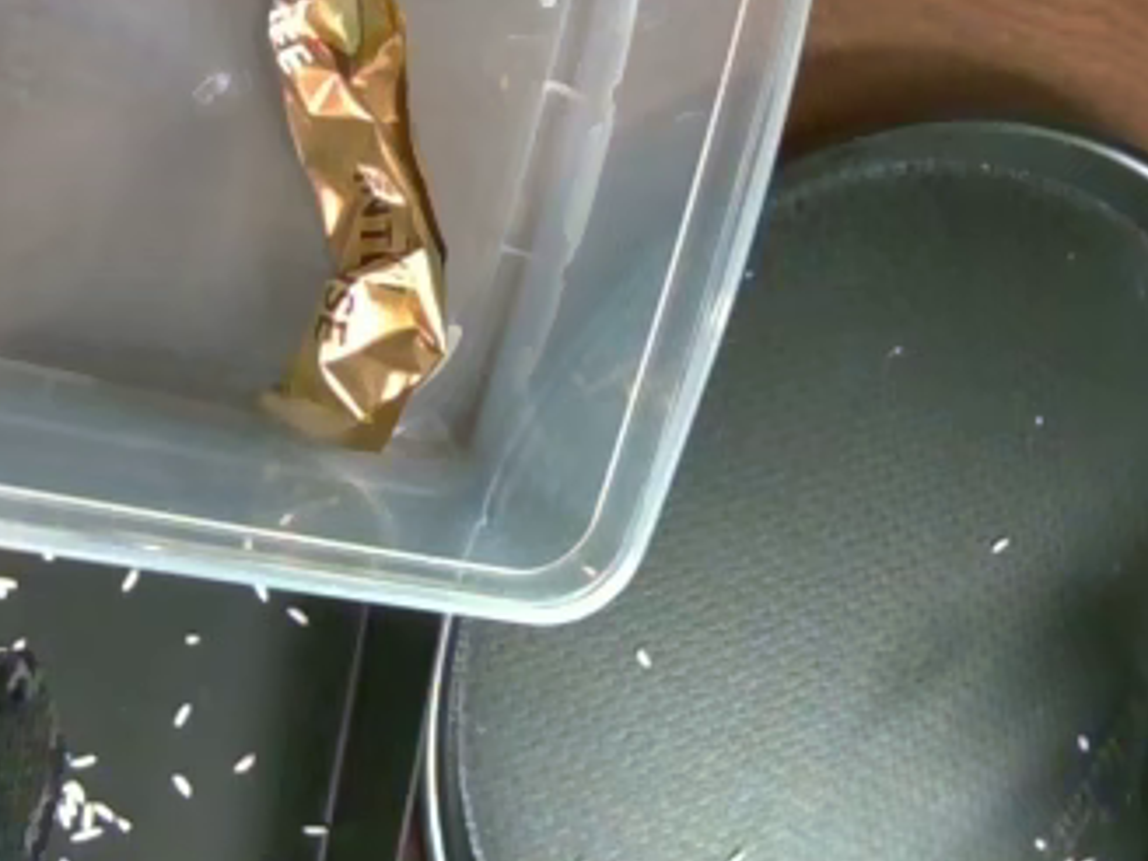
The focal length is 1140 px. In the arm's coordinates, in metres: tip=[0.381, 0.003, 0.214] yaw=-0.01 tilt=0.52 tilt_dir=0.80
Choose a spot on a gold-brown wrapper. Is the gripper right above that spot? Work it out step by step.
Gold-brown wrapper: at (372, 355)
Where the gripper would land: (316, 378)
Offset right in the picture ≈ 0.013 m
Offset up in the picture ≈ 0.005 m
Picture right, in the arm's axes = (cos(yaw), sin(yaw)) = (cos(-0.01), sin(-0.01)) = (1.000, -0.010)
Picture up, in the arm's axes = (-sin(yaw), cos(yaw)) = (0.010, 1.000)
Move = offset right * picture right + offset up * picture up = 0.013 * (1.000, -0.010) + 0.005 * (0.010, 1.000) = (0.013, 0.005) m
New position = tip + move = (0.381, 0.003) + (0.013, 0.005) = (0.394, 0.008) m
Distance to move = sqrt(0.013^2 + 0.005^2) = 0.014 m
Lined up (within 0.02 m)? 0.014 < 0.02, so yes
